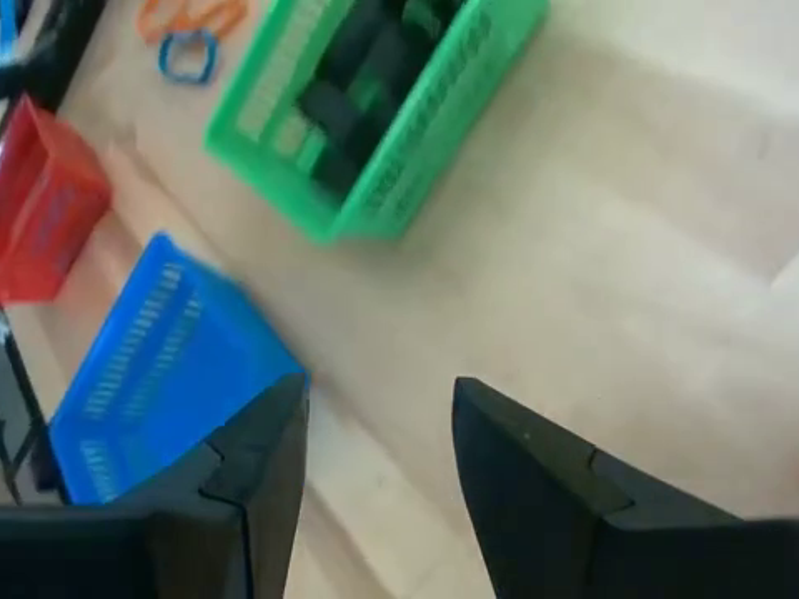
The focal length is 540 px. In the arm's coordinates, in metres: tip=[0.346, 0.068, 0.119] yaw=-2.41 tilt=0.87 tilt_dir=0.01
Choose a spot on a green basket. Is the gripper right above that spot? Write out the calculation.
Green basket: at (262, 138)
Spot straight below the gripper: (581, 396)
Error right in the picture: about -0.143 m
Error up in the picture: about 0.137 m
Picture right, in the arm's axes = (cos(yaw), sin(yaw)) = (cos(-2.41), sin(-2.41)) = (-0.744, -0.668)
Picture up, in the arm's axes = (-sin(yaw), cos(yaw)) = (0.668, -0.744)
Move = error right * picture right + error up * picture up = -0.143 * (-0.744, -0.668) + 0.137 * (0.668, -0.744) = (0.198, -0.006) m
New position = tip + move = (0.346, 0.068) + (0.198, -0.006) = (0.544, 0.062) m
Distance to move = sqrt(0.198^2 + (-0.006)^2) = 0.198 m
Lined up (within 0.02 m)? 0.198 >= 0.02, so no
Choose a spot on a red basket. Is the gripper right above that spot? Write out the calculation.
Red basket: at (40, 198)
Spot straight below the gripper: (581, 396)
Error right in the picture: about -0.349 m
Error up in the picture: about 0.143 m
Picture right, in the arm's axes = (cos(yaw), sin(yaw)) = (cos(-2.41), sin(-2.41)) = (-0.744, -0.668)
Picture up, in the arm's axes = (-sin(yaw), cos(yaw)) = (0.668, -0.744)
Move = error right * picture right + error up * picture up = -0.349 * (-0.744, -0.668) + 0.143 * (0.668, -0.744) = (0.355, 0.127) m
New position = tip + move = (0.346, 0.068) + (0.355, 0.127) = (0.701, 0.195) m
Distance to move = sqrt(0.355^2 + 0.127^2) = 0.377 m
Lined up (within 0.02 m)? 0.377 >= 0.02, so no
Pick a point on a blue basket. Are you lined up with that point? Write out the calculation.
Blue basket: at (188, 355)
Spot straight below the gripper: (581, 396)
Error right in the picture: about -0.229 m
Error up in the picture: about 0.025 m
Picture right, in the arm's axes = (cos(yaw), sin(yaw)) = (cos(-2.41), sin(-2.41)) = (-0.744, -0.668)
Picture up, in the arm's axes = (-sin(yaw), cos(yaw)) = (0.668, -0.744)
Move = error right * picture right + error up * picture up = -0.229 * (-0.744, -0.668) + 0.025 * (0.668, -0.744) = (0.187, 0.134) m
New position = tip + move = (0.346, 0.068) + (0.187, 0.134) = (0.533, 0.202) m
Distance to move = sqrt(0.187^2 + 0.134^2) = 0.230 m
Lined up (within 0.02 m)? 0.230 >= 0.02, so no
